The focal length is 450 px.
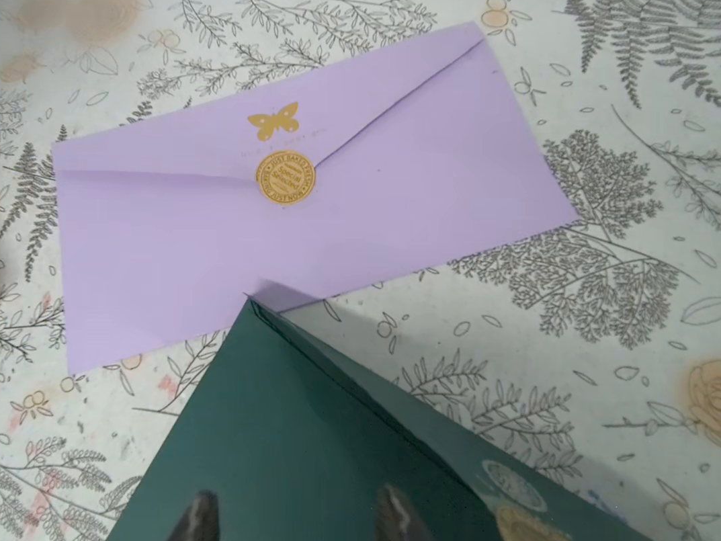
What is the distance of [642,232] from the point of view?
0.204 m

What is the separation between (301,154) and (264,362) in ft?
0.299

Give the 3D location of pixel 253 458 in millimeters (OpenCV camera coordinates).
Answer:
(-41, 65, 166)

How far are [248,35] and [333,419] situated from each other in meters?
0.186

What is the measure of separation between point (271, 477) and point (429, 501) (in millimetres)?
56

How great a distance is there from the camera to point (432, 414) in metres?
0.172

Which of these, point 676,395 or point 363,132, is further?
point 363,132

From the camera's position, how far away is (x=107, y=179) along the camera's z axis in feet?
0.659

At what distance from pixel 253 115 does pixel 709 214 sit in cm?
20.0

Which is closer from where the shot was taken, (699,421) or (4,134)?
(699,421)

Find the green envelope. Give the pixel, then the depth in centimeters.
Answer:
(321, 412), 17.3 centimeters

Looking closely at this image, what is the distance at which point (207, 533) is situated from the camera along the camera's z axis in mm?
82

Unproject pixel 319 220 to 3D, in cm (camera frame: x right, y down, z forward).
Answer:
(-2.0, -2.1, 19.9)

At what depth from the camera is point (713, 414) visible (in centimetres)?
18.2

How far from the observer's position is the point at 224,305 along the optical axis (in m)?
0.185

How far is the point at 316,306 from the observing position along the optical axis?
0.187 meters

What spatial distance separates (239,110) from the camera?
0.216 metres

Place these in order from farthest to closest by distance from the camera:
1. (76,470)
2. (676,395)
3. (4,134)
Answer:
1. (4,134)
2. (676,395)
3. (76,470)
